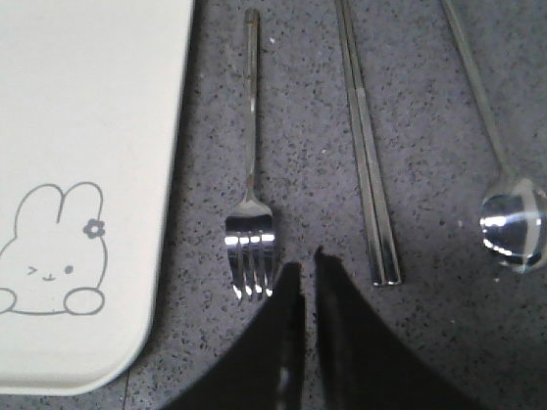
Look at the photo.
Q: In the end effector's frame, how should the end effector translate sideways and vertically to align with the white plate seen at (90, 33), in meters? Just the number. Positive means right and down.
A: [-0.141, -0.039]
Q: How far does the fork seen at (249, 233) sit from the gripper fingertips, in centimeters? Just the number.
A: 12.6
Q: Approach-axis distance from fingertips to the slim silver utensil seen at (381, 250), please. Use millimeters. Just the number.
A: 115
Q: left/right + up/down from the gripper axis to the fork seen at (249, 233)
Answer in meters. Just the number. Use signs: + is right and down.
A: [-0.030, 0.045]
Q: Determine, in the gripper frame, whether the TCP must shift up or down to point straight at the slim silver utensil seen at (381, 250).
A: down
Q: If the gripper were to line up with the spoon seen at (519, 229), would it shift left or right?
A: right
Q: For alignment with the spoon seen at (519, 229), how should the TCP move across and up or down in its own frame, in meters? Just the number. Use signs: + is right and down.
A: [0.104, 0.044]
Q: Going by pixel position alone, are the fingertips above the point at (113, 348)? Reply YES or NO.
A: YES
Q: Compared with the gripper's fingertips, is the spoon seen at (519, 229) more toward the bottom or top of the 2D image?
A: top
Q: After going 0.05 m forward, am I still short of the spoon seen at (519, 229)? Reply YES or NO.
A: YES
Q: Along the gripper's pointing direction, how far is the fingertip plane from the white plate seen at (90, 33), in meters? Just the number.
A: 0.224
